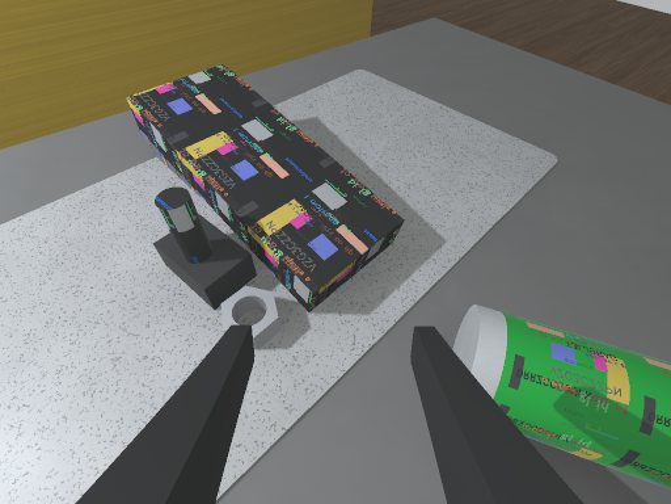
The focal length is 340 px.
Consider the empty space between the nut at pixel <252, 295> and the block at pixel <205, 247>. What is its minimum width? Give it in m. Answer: around 0.012 meters
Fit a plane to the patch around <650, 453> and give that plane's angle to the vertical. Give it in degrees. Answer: around 32°
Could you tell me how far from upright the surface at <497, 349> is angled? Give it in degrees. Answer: around 77°
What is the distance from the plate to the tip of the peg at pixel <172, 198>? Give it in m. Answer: around 0.057 meters
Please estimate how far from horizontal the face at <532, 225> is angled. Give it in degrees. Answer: around 0°
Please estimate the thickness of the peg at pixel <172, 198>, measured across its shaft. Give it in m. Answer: around 0.022 meters
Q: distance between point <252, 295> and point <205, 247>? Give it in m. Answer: around 0.051 meters
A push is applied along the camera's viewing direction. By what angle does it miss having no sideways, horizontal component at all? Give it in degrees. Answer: around 39°
